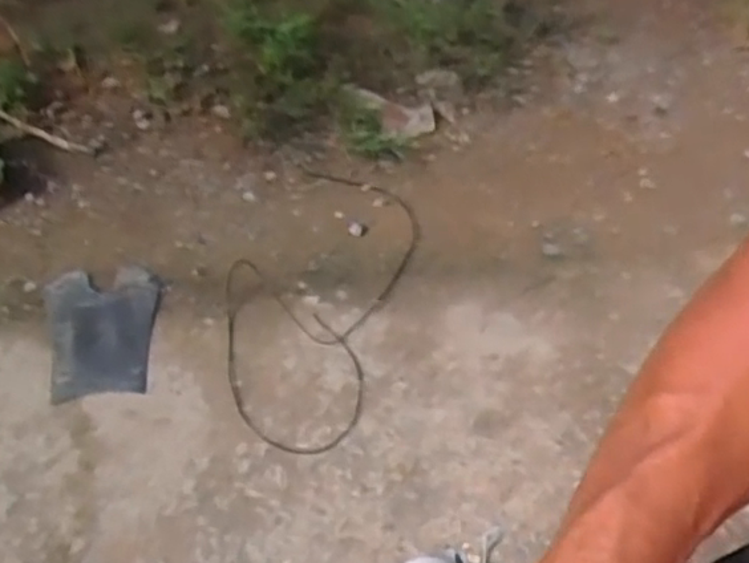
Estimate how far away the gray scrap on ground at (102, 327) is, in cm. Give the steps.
Edge pixels: (75, 270), (75, 398)
Physical span ~ 24.6 cm
Apparent span = 398 - 270 = 128 px
Focal length ~ 800 px
Distance from the camera = focal length * physical span / apparent span = 800 * 24.6 / 128 = 153.8 cm
